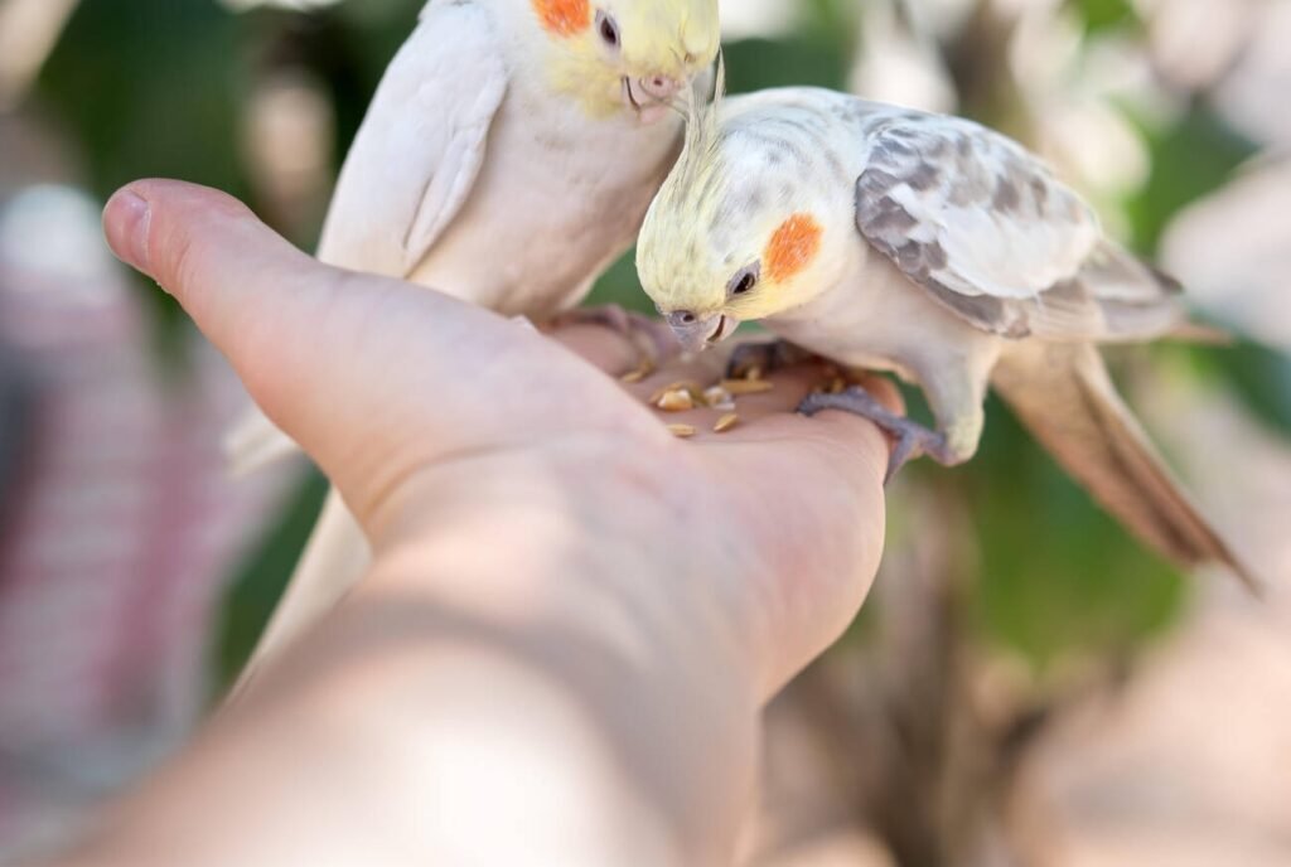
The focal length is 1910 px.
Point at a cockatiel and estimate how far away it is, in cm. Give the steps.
Position in the image: (920, 284)
Endpoints: (688, 145), (1251, 579)
Size in pixels = sqrt((1251 - 688)^2 + (579 - 145)^2) = 711 px
Real size ≈ 18.5 cm
Depth = focal length * real size / size in pixels = 1910 * 18.5 / 711 = 49.7 cm
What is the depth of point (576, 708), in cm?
34.4
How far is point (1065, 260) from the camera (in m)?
0.53
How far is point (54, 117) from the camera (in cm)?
67.8
